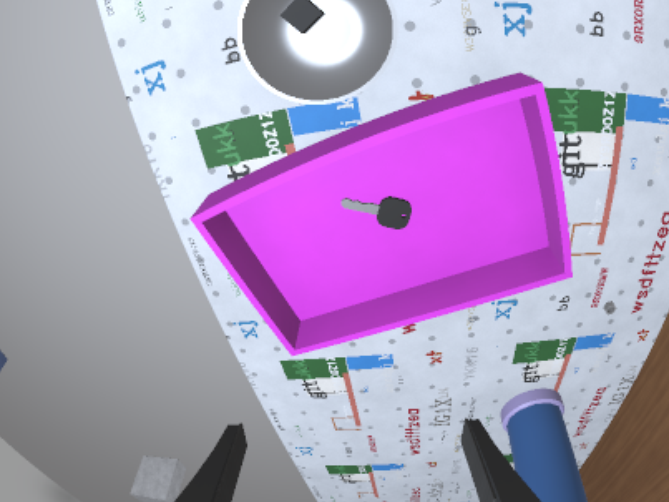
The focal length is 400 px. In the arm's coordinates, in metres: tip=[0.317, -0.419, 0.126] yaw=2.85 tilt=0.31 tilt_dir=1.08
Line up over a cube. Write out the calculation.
Cube: at (302, 14)
Going straight down, the gripper lands at: (366, 171)
Gap right in the picture: about -0.037 m
Gap up in the picture: about 0.122 m
Picture right, in the arm's axes = (cos(yaw), sin(yaw)) = (cos(2.85), sin(2.85)) = (-0.958, 0.287)
Picture up, in the arm's axes = (-sin(yaw), cos(yaw)) = (-0.287, -0.958)
Move = gap right * picture right + gap up * picture up = -0.037 * (-0.958, 0.287) + 0.122 * (-0.287, -0.958) = (0.000, -0.127) m
Goal = tip + move = (0.317, -0.419) + (0.000, -0.127) = (0.317, -0.546) m
Length of the move = sqrt(0.000^2 + (-0.127)^2) = 0.127 m
Lined up already (within 0.02 m)? 0.127 >= 0.02, so no
